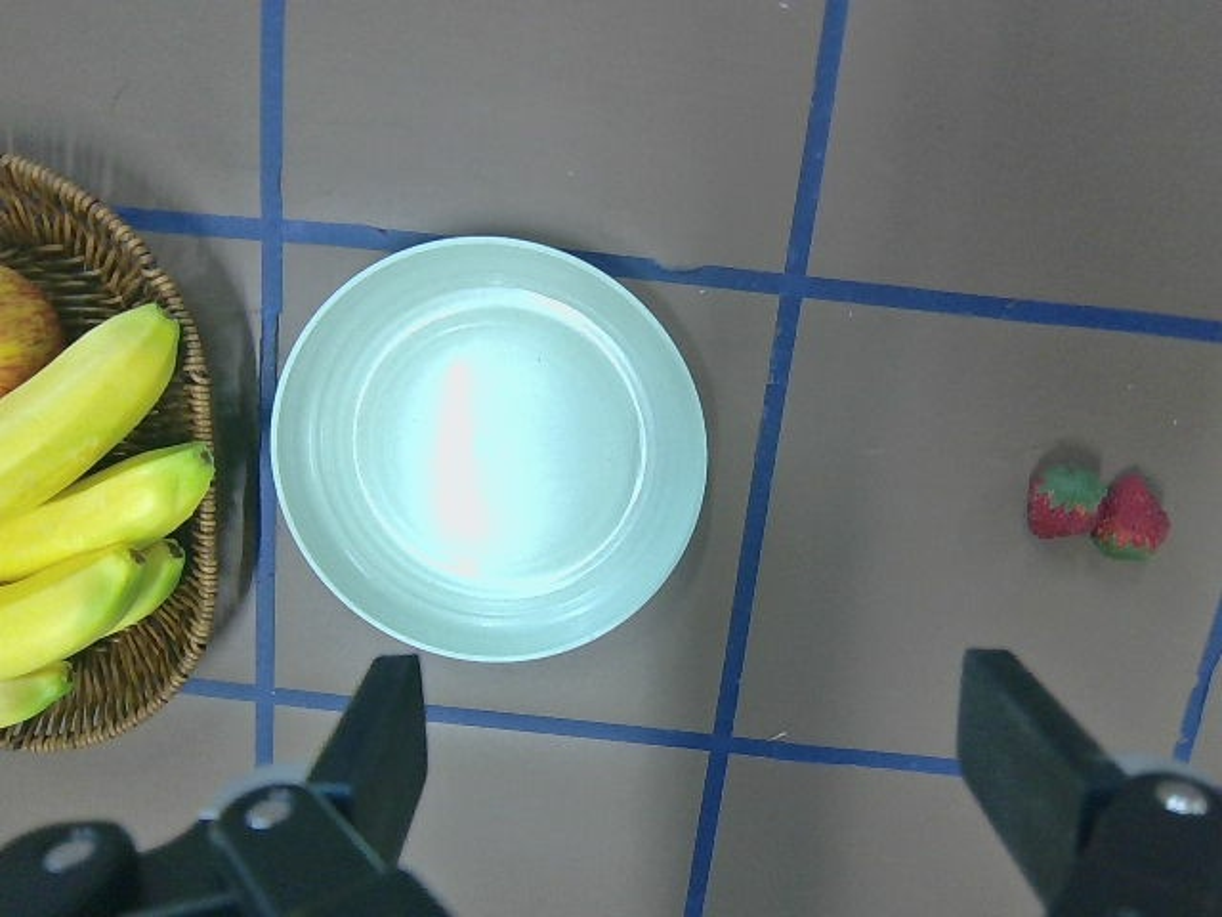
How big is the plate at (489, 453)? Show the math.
Actual span ~ 19.6 cm
Edges: (272, 448), (705, 448)
Span in the image = 705 - 272 = 433 px
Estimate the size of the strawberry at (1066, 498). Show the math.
Actual span ~ 3.1 cm
Edges: (1066, 467), (1066, 535)
Span in the image = 535 - 467 = 68 px
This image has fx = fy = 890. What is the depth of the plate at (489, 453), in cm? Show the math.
Depth = focal length * actual span / span in the image = 890 * 19.6 / 433 = 40.3 cm
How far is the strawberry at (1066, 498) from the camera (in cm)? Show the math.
Depth = focal length * actual span / span in the image = 890 * 3.1 / 68 = 40.6 cm
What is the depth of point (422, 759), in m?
0.144
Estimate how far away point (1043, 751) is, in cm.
11.4
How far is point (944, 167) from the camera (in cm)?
39.2
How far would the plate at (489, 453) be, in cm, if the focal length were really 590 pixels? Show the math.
Depth = focal length * actual span / span in the image = 590 * 19.6 / 433 = 26.7 cm
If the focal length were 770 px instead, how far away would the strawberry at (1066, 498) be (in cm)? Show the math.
Depth = focal length * actual span / span in the image = 770 * 3.1 / 68 = 35.1 cm
